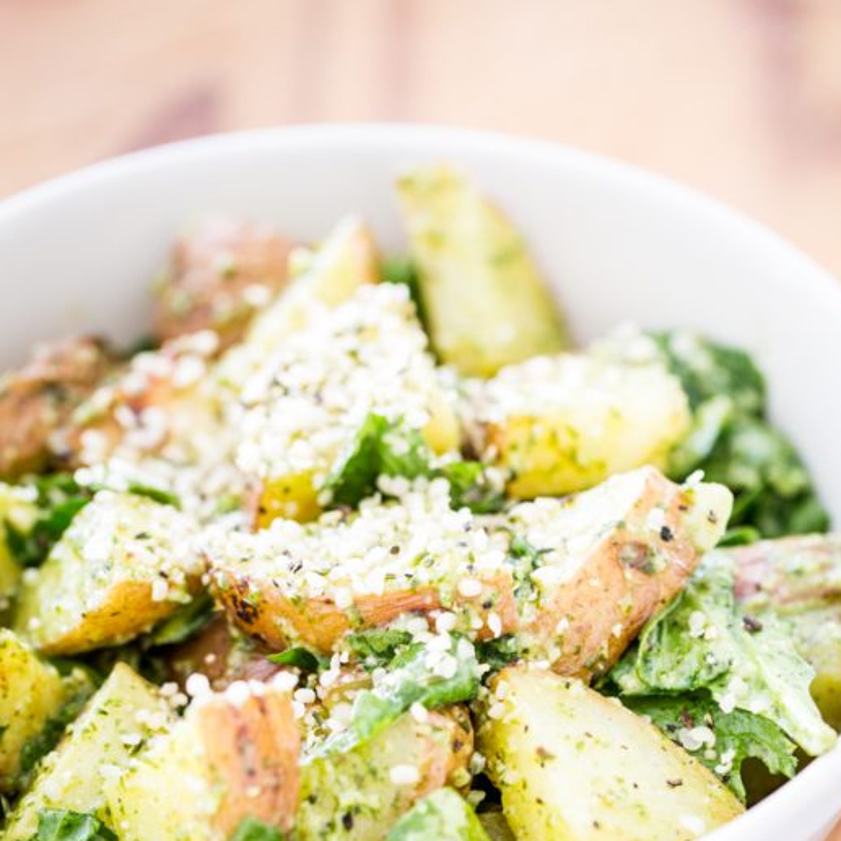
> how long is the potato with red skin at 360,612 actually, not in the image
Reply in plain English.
Measured along its longest side, the potato with red skin at 360,612 is about 4.4 cm.
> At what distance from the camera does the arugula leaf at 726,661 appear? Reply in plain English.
As far as I can tell, the arugula leaf at 726,661 is 44.6 cm from the camera.
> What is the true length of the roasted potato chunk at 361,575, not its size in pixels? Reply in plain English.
Lengthwise, the roasted potato chunk at 361,575 comes in at around 4.5 cm.
